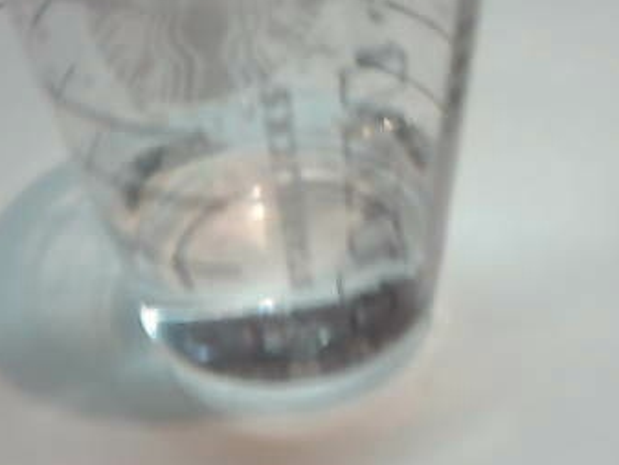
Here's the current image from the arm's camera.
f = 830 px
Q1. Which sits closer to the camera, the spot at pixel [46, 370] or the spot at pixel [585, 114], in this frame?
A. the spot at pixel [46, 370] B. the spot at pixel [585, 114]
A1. A

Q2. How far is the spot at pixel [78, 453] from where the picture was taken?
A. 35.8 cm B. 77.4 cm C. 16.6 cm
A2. C

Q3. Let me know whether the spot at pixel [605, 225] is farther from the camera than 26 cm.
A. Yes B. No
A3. B

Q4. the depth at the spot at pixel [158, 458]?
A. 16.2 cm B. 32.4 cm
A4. A

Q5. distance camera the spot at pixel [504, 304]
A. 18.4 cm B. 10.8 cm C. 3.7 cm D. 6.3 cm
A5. A

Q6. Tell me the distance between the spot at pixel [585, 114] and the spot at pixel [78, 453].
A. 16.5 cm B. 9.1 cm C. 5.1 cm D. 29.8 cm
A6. A

